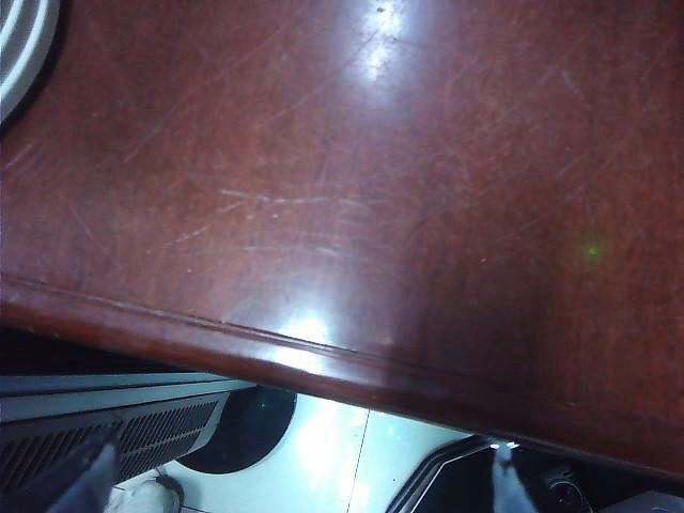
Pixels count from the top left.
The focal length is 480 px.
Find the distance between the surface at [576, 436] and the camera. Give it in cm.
17.0

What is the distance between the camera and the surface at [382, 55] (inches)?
8.1

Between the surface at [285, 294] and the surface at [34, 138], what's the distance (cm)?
12.8

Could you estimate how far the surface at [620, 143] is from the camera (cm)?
19.1

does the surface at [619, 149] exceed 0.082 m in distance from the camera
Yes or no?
yes

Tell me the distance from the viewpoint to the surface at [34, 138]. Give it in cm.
20.6

